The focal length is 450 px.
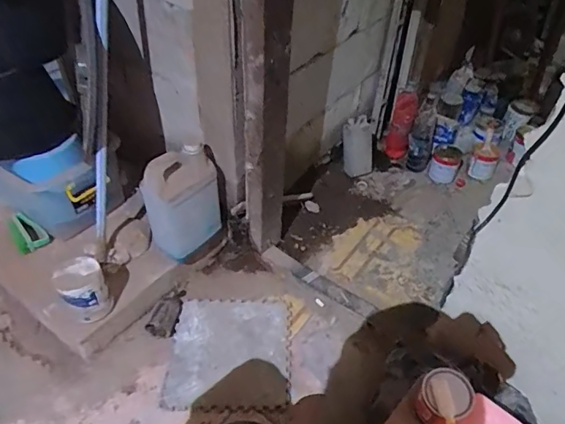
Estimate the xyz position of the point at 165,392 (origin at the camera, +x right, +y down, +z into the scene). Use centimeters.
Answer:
(-27.7, 43.0, 110.6)

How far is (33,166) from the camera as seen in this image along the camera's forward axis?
1.165 meters

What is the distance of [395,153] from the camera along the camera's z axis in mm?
1761

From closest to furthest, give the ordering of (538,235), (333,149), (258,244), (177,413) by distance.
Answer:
(538,235), (177,413), (258,244), (333,149)

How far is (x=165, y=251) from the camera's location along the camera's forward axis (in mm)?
1256

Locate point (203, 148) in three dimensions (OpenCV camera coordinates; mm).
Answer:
(-189, -153, 1117)

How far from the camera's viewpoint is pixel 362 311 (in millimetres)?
1243

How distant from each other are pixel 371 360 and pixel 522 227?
596 millimetres

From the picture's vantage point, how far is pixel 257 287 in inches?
51.83

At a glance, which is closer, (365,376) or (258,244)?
(365,376)

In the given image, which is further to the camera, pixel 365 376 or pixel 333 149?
pixel 333 149

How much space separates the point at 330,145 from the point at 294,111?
1.110 ft

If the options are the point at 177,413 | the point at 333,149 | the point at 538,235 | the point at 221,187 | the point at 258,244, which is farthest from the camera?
the point at 333,149

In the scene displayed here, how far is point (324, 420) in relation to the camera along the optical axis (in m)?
1.099

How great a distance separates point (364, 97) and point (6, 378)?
1324 millimetres

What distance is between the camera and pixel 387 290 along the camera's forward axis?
52.37 inches

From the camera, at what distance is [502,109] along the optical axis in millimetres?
1825

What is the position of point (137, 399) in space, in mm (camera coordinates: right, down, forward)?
(-343, 444, 1108)

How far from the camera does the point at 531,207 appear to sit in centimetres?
73.1

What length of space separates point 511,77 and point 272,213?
1.223 m

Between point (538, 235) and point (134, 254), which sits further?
point (134, 254)

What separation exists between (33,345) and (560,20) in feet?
7.938

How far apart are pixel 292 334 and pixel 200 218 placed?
0.393 m
